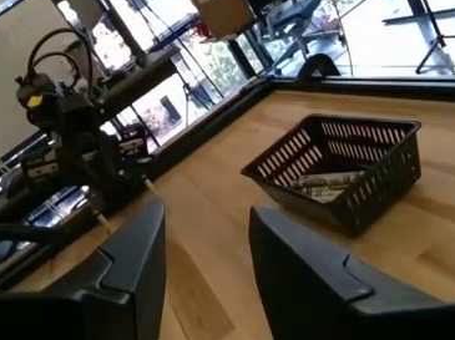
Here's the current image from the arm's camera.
Seen from the wrist camera, the black bin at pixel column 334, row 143 is offset from the fingertips by 16 centimeters right.
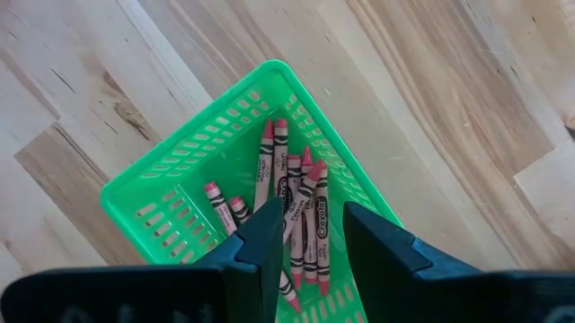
Seen from the wrist camera, the green plastic bin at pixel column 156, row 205 is offset from the fingertips by 9 centimeters left.
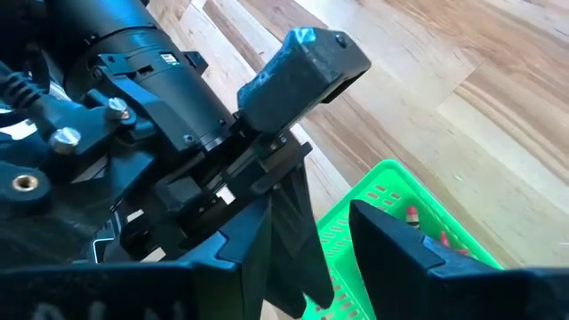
Seen from the wrist camera, the green perforated plastic bin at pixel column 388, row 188 is offset from the fingertips by 5 centimeters right.
